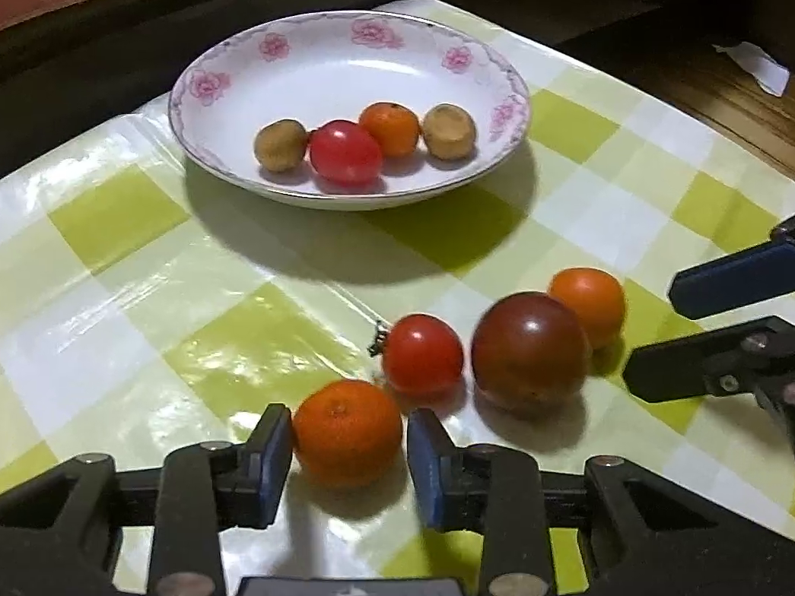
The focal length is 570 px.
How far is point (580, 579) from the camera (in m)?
0.15
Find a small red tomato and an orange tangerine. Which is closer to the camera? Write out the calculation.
Small red tomato: pixel (423, 356), depth ≈ 18.8 cm
Orange tangerine: pixel (389, 128), depth ≈ 26.2 cm
Comparison: 18.8 < 26.2
Closer to the camera: small red tomato
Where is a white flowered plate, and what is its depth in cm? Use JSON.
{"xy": [346, 53], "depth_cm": 33.4}
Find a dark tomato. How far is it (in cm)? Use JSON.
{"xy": [528, 352], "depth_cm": 17.2}
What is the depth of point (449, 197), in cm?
27.0
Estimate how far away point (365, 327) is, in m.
0.22
